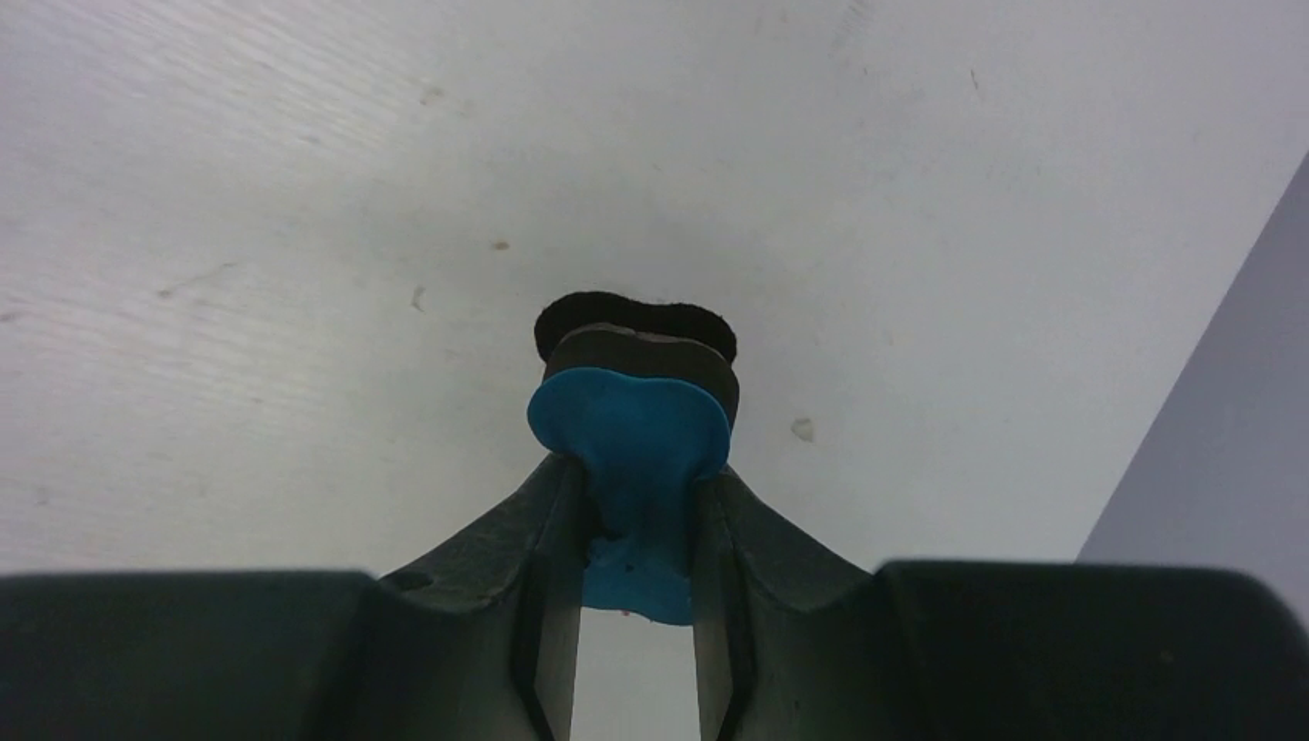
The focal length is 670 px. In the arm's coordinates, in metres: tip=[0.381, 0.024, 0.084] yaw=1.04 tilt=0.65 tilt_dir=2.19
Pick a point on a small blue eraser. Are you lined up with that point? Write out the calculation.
Small blue eraser: pixel (633, 436)
Spot straight below the gripper: (635, 451)
Gap right in the picture ≈ -0.009 m
Gap up in the picture ≈ 0.016 m
Picture right, in the arm's axes = (cos(yaw), sin(yaw)) = (cos(1.04), sin(1.04)) = (0.506, 0.862)
Picture up, in the arm's axes = (-sin(yaw), cos(yaw)) = (-0.862, 0.506)
Move = gap right × picture right + gap up × picture up = -0.009 × (0.506, 0.862) + 0.016 × (-0.862, 0.506) = (-0.018, 0.000) m
Goal = tip + move = (0.381, 0.024) + (-0.018, 0.000) = (0.363, 0.024) m
Length of the move = √((-0.018)² + 0.000²) = 0.018 m
Lined up (within 0.02 m)? 0.018 < 0.02, so yes
